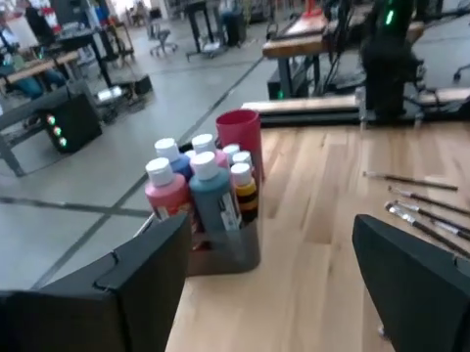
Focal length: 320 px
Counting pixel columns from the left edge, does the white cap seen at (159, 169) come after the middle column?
no

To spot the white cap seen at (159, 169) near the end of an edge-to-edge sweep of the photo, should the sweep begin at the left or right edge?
right

